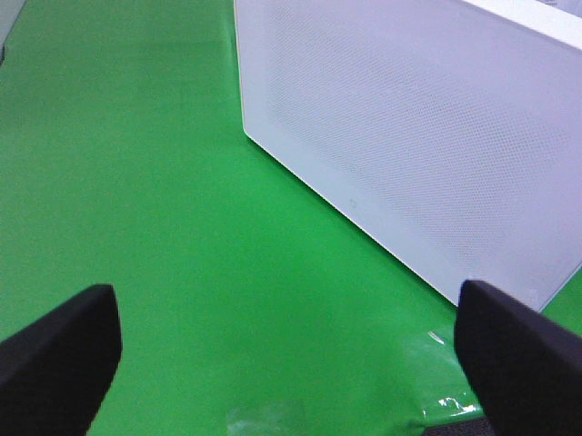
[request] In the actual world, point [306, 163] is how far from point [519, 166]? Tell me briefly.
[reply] Estimated: 0.230 meters.
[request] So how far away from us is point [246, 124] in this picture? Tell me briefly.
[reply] I'd say 0.527 meters.
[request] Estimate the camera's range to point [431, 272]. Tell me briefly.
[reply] About 0.404 meters from the camera.
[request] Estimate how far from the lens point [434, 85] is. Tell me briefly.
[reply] Estimated at 0.294 meters.
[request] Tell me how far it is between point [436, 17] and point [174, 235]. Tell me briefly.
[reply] About 0.320 meters.
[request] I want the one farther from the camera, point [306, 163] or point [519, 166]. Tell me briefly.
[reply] Looks like point [306, 163].
